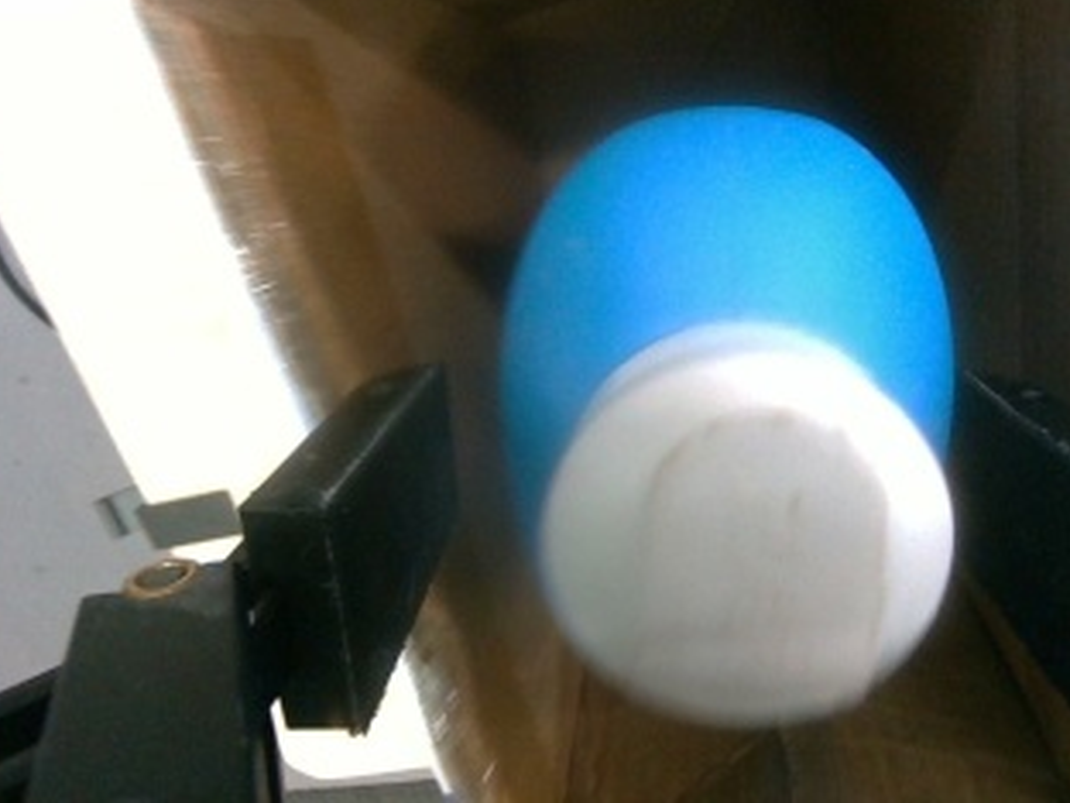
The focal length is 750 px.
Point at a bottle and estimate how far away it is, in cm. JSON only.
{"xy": [728, 351], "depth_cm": 6.1}
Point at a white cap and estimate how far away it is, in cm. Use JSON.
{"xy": [749, 519], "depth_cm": 5.8}
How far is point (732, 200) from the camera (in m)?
0.08
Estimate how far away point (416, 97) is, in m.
0.13
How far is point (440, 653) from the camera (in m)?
0.11
